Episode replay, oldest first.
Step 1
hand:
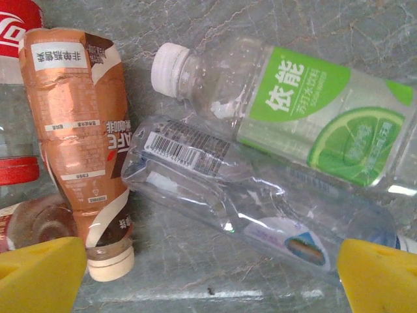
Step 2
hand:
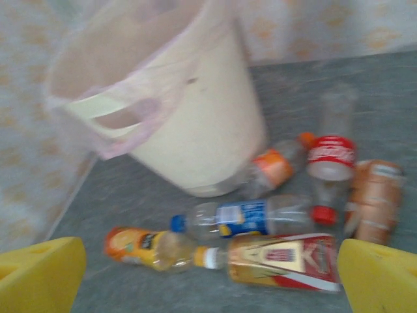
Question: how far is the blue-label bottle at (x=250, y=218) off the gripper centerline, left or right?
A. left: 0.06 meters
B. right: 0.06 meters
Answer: B. right: 0.06 meters

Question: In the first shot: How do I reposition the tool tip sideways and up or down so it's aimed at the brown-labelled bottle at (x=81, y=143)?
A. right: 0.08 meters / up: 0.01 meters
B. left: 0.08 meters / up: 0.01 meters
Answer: B. left: 0.08 meters / up: 0.01 meters

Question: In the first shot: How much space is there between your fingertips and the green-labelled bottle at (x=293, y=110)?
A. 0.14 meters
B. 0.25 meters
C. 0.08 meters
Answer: C. 0.08 meters

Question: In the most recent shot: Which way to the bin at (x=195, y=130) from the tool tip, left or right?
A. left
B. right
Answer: A. left

